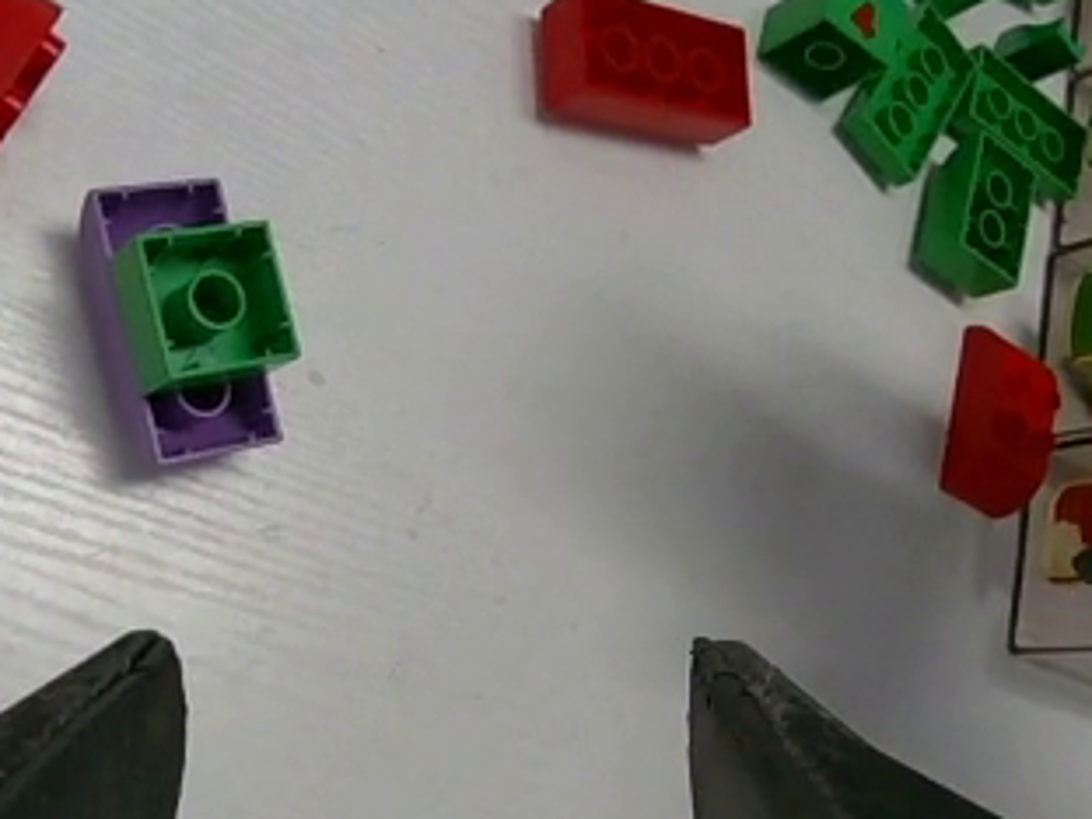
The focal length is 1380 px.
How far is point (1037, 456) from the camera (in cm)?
47.8
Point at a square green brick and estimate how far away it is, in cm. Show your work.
Position in the image: (201, 288)
Edge pixels: (123, 323), (282, 283)
Span in pixels = √((282 − 123)² + (323 − 283)²) = 164 px
Physical span ≈ 3.6 cm
Distance = focal length × physical span ÷ span in pixels = 1380 × 3.6 ÷ 164 = 30.3 cm
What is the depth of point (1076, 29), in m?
0.55
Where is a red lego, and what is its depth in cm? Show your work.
Position in the image: (628, 64)
Edge pixels: (633, 135), (658, 4)
Span in pixels = √((658 − 633)² + (135 − 4)²) = 133 px
Physical span ≈ 3.7 cm
Distance = focal length × physical span ÷ span in pixels = 1380 × 3.7 ÷ 133 = 38.4 cm
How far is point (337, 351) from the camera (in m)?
0.36
